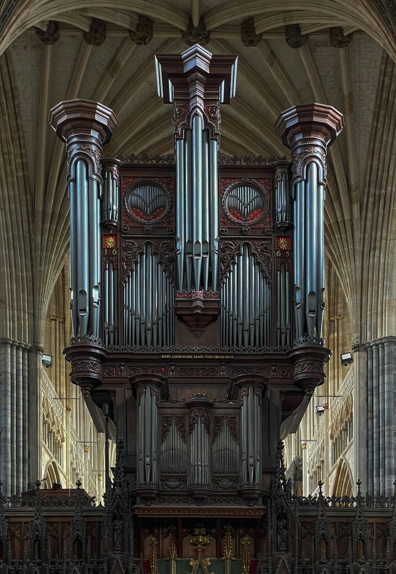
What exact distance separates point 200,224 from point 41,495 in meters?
5.29

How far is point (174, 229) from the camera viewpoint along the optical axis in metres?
22.1

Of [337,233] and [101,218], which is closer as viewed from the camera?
[101,218]

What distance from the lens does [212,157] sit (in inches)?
878

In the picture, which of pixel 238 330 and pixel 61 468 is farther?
pixel 61 468

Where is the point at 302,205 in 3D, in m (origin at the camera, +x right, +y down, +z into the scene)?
(1.67, -1.30, 21.95)

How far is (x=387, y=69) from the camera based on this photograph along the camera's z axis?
34875mm

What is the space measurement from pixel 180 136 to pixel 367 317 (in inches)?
615

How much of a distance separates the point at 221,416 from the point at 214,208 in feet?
11.8

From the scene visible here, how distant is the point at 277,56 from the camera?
35594 millimetres

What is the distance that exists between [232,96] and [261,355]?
510 cm

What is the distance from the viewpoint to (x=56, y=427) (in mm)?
41188

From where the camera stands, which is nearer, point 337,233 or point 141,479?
point 141,479

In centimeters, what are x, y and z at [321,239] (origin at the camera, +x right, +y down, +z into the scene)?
(197, -76, 2189)

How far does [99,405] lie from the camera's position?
2161cm

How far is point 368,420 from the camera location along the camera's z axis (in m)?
35.7

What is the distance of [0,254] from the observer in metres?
36.6

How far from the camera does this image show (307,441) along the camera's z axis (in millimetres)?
47531

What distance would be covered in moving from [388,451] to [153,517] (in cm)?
1558

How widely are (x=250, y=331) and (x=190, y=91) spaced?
13.8 ft

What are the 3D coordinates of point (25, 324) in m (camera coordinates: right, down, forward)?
(-4.59, 1.00, 36.41)
